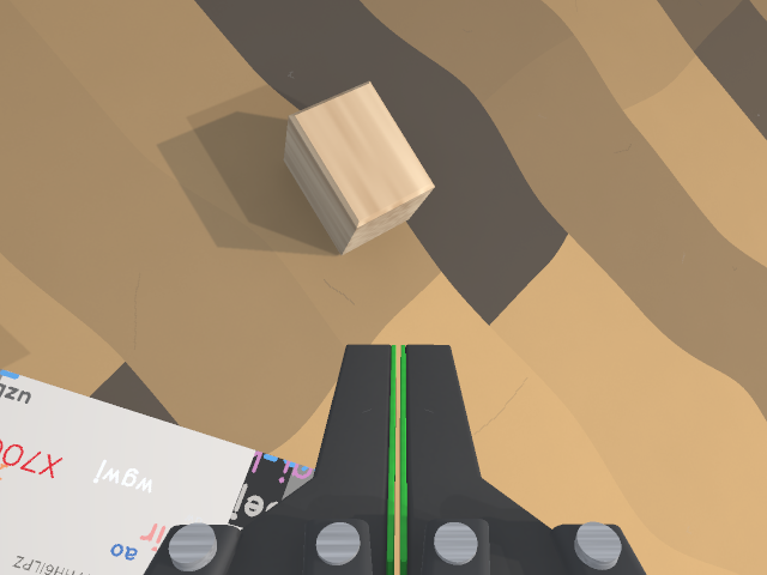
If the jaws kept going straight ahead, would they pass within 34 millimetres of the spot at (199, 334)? no
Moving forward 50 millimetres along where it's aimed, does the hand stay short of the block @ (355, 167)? yes
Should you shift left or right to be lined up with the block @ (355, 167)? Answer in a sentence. That's left.
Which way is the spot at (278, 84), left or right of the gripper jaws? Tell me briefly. Left, no doubt.
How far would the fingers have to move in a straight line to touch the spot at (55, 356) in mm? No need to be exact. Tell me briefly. 125 millimetres in a straight line.
